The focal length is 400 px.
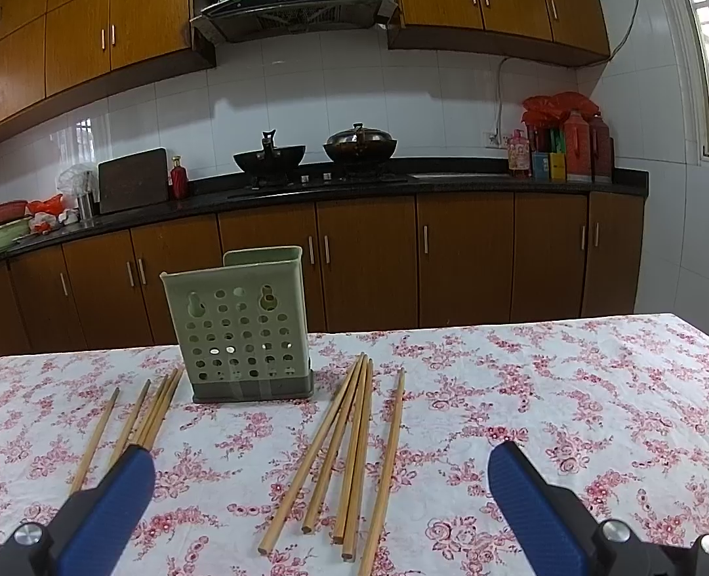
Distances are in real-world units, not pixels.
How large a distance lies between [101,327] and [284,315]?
5.197ft

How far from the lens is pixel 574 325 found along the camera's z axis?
21.28 inches

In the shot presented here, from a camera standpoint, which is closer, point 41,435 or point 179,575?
point 179,575

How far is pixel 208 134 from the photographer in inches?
73.96

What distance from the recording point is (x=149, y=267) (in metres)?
1.49

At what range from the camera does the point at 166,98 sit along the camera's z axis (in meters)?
1.80

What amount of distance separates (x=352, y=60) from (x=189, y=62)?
801 millimetres

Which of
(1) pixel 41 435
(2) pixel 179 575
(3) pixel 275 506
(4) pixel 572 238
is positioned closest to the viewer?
(2) pixel 179 575

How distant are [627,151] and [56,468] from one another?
230.3 cm

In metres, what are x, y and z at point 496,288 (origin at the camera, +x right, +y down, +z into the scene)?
(0.595, -0.009, 1.616)

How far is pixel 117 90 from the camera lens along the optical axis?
1700 mm

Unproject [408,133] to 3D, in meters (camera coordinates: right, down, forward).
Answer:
(0.281, -0.793, 1.949)

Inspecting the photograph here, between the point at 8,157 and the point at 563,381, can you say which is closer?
the point at 563,381

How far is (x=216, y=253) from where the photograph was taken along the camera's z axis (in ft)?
4.91

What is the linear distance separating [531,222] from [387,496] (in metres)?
1.53

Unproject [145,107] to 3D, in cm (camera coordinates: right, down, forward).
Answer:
(-108.8, -101.1, 180.5)

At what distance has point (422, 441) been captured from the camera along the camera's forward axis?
0.32 m

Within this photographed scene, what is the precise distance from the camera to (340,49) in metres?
1.81

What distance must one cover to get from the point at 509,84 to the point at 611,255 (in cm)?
104.7

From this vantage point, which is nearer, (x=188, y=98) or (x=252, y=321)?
(x=252, y=321)

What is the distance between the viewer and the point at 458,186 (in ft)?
4.89

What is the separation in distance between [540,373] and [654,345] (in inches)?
9.07

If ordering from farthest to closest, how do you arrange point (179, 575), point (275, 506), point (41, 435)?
point (41, 435), point (275, 506), point (179, 575)
